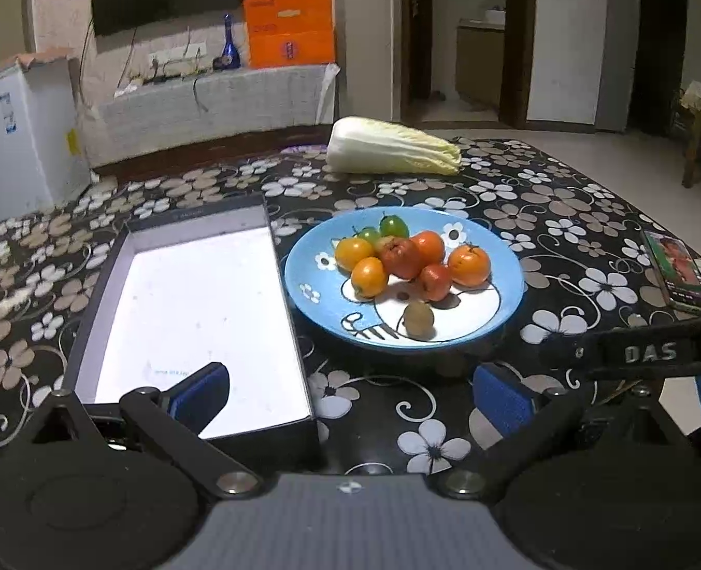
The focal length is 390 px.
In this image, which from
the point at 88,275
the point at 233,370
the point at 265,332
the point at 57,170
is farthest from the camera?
the point at 57,170

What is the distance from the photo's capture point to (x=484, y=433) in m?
0.227

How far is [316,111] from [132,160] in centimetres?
96.4

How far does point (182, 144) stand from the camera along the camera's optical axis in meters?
1.676

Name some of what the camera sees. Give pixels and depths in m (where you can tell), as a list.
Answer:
- napa cabbage [391, 148]: 0.529 m
- white fridge [6, 133]
- blue plate [502, 283]: 0.319 m
- flowered tablecloth [560, 210]: 0.475 m
- phone [679, 270]: 0.338 m

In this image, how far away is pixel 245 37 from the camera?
1726 millimetres

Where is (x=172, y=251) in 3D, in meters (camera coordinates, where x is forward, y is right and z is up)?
(0.407, -0.202, 0.037)

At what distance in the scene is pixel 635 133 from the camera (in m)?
2.908

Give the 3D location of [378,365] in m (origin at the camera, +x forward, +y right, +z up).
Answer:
(0.279, 0.020, -0.059)

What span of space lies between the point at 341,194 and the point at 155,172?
5.318 ft

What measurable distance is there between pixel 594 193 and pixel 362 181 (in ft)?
1.245

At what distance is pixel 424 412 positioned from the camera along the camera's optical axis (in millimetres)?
244

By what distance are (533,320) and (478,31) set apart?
3.387 m

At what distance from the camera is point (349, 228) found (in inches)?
15.41

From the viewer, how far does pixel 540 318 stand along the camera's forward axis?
0.309 meters

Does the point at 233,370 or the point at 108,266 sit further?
the point at 108,266

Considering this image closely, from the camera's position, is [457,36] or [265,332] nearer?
[265,332]

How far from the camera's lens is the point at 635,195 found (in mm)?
1679
